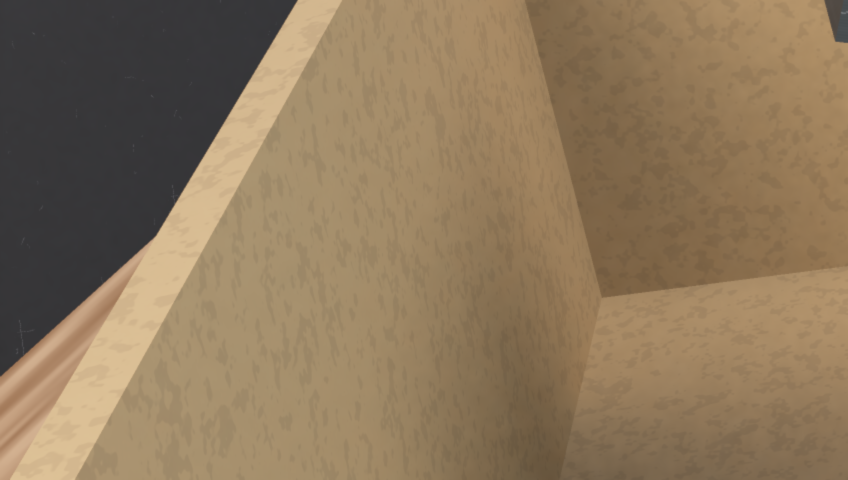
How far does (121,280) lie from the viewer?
1.771ft

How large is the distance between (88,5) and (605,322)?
0.594 meters

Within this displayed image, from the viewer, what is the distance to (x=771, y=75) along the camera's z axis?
430mm

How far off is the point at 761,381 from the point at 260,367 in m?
0.172

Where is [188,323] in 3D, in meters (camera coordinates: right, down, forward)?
(-0.027, 0.010, 0.250)

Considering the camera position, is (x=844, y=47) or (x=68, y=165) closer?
(x=844, y=47)

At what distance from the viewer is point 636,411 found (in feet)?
1.378

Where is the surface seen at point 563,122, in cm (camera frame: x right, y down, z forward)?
(2.9, -2.4, 44.4)

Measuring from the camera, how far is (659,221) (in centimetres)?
45.1

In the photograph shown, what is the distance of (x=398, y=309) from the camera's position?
0.326 m

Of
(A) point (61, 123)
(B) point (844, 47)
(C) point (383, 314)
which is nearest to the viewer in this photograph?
(C) point (383, 314)

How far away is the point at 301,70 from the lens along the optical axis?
30.0cm

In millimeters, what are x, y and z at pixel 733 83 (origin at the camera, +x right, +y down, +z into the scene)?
(62, -31, 432)

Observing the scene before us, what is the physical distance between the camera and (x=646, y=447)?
40.8 centimetres

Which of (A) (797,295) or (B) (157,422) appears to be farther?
(A) (797,295)

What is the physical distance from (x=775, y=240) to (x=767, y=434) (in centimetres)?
5.9

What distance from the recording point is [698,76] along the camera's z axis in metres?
0.433

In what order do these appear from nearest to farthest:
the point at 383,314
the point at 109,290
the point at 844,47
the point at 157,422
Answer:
the point at 157,422
the point at 383,314
the point at 844,47
the point at 109,290

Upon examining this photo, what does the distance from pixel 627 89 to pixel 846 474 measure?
0.314 feet

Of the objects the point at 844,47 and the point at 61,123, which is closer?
the point at 844,47

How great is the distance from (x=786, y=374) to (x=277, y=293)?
16.6 centimetres

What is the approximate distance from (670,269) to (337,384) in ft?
0.567

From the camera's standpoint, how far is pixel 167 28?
104.9 centimetres
